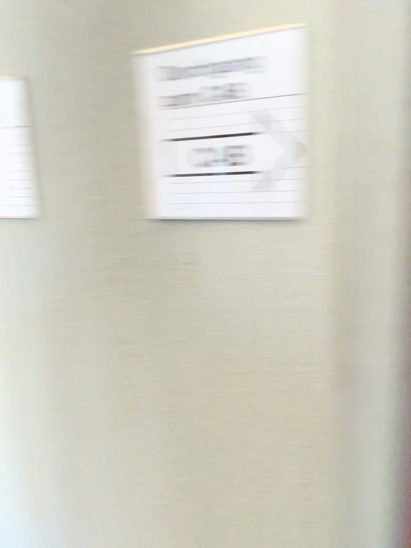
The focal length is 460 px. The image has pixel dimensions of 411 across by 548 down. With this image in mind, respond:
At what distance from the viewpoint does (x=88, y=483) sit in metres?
0.81

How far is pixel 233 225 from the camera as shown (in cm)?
59

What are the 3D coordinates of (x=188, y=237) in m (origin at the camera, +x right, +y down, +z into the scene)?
(-0.02, -0.04, 0.62)

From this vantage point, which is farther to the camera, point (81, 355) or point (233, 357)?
point (81, 355)

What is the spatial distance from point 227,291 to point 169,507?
1.27 ft

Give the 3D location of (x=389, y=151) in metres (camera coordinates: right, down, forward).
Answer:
(0.18, -0.12, 0.46)

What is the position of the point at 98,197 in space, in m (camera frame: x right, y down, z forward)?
(-0.16, -0.11, 0.68)

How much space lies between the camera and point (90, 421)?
78 cm

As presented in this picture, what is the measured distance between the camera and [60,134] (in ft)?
2.25

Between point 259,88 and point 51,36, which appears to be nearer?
point 259,88

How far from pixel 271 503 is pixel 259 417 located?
5.2 inches

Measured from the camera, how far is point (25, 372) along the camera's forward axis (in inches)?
32.5

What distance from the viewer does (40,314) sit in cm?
78

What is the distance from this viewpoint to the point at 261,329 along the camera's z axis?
60 cm

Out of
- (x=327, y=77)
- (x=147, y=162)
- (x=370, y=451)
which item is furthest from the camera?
(x=147, y=162)

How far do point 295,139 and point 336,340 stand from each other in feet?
0.80

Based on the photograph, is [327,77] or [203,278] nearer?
[327,77]

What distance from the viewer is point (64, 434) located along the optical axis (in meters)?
0.81

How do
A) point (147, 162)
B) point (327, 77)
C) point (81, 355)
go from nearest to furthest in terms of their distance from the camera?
point (327, 77) < point (147, 162) < point (81, 355)

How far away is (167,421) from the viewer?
27.8 inches

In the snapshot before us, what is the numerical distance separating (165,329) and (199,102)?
0.32 m

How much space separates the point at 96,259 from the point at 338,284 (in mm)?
365

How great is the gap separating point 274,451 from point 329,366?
0.53ft
